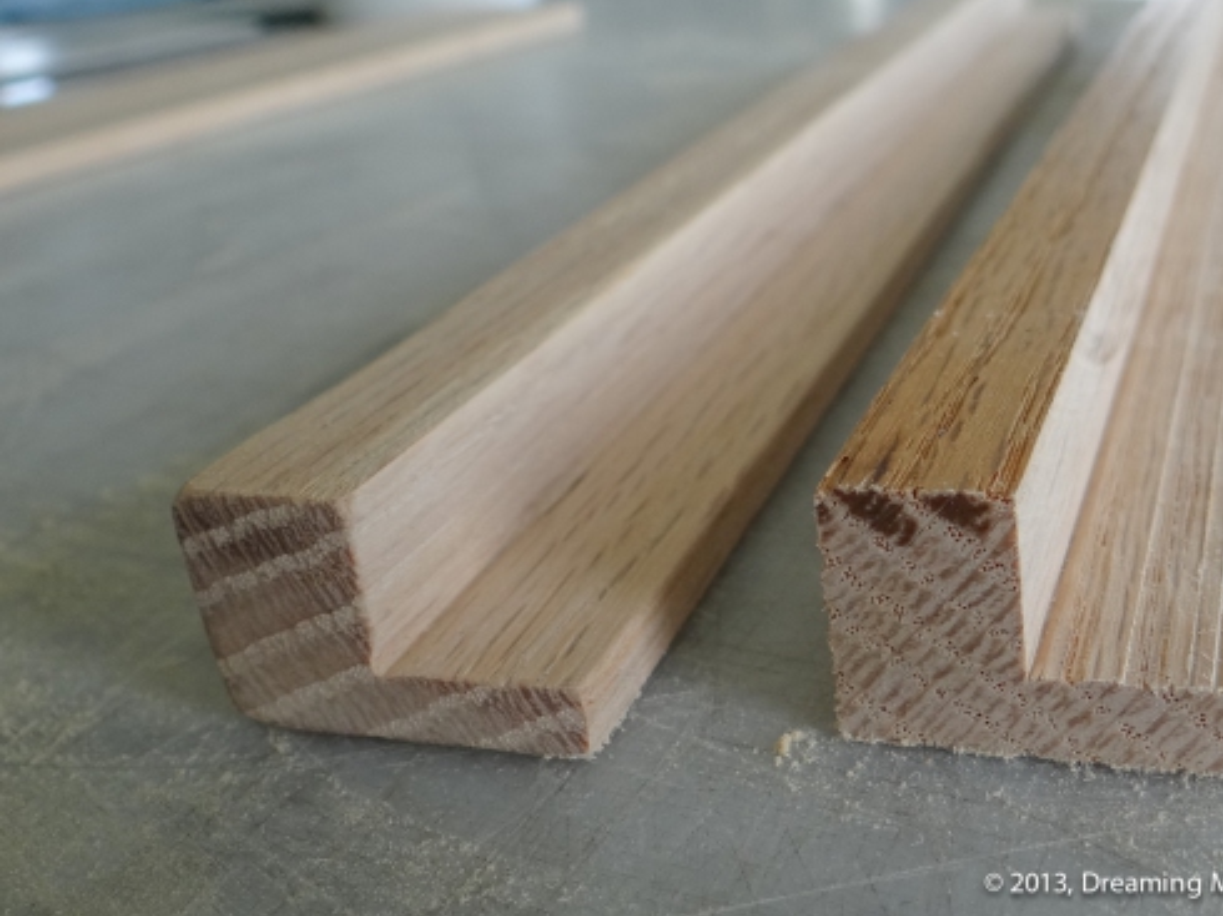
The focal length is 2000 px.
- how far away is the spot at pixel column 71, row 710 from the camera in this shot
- About 24.5 centimetres
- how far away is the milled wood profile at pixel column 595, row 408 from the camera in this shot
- About 27.9 centimetres
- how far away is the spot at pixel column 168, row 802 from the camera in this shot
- About 22.9 centimetres
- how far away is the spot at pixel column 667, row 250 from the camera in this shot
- About 30.3 centimetres
